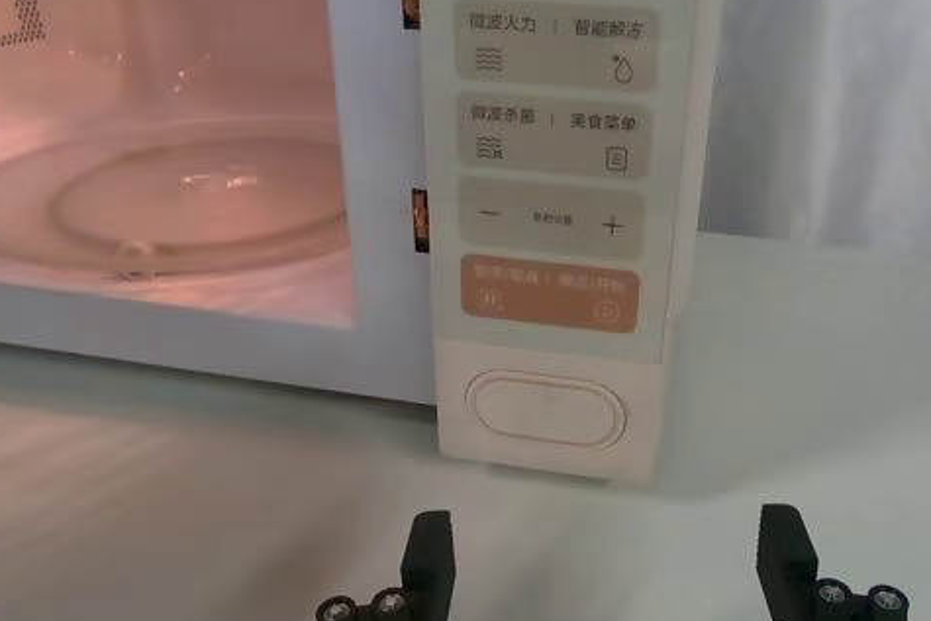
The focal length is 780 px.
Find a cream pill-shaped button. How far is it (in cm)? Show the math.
Pixel: (541, 408)
Opposite edges: (466, 399), (625, 420)
Span in the image = sqrt((625 - 466)**2 + (420 - 399)**2) = 160 px
True span ~ 5.7 cm
Distance = focal length * true span / span in the image = 780 * 5.7 / 160 = 27.8 cm
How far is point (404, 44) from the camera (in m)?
0.227
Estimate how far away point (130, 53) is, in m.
0.562
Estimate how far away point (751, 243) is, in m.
0.511
